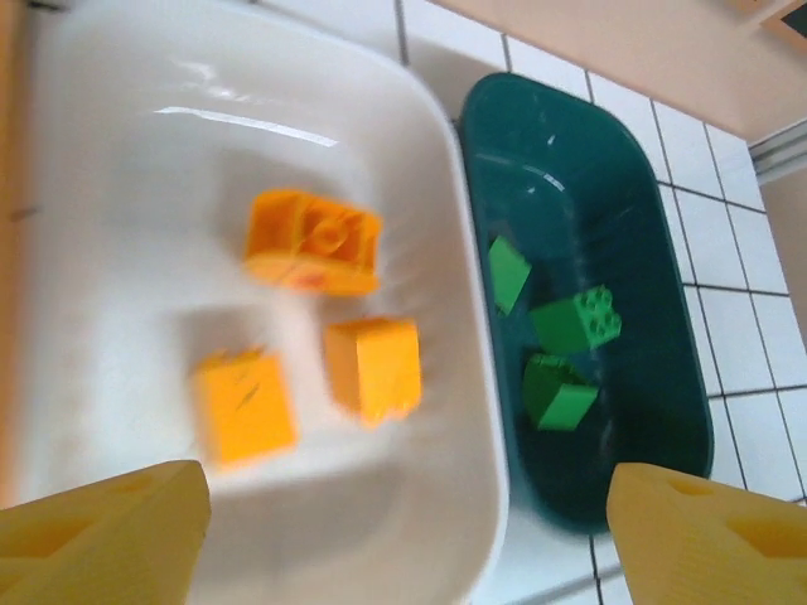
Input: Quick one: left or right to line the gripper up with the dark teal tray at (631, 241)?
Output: Right
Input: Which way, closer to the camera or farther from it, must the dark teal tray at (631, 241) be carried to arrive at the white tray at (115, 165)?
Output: Closer
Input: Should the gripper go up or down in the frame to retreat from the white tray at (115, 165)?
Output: Down
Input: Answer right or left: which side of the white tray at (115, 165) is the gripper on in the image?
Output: Right
